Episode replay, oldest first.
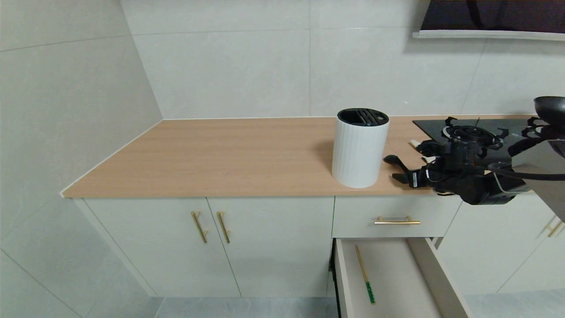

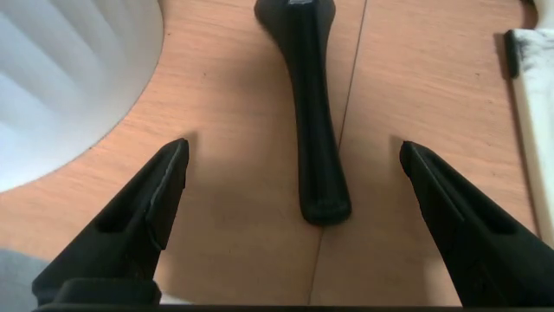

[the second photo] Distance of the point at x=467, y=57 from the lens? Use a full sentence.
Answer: The point at x=467, y=57 lies at roughly 155 millimetres from the camera.
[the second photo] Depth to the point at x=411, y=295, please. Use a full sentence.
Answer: Seen from the camera, the point at x=411, y=295 lies at a depth of 120 millimetres.
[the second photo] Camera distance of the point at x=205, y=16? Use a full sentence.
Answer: Relative to the camera, the point at x=205, y=16 sits at a depth of 166 millimetres.
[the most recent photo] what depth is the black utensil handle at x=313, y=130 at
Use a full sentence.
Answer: The picture puts the black utensil handle at x=313, y=130 at a depth of 135 millimetres.
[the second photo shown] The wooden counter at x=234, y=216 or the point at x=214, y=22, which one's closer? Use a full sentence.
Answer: Weighing the point at x=214, y=22 against the wooden counter at x=234, y=216 for camera distance, the nearer is the wooden counter at x=234, y=216.
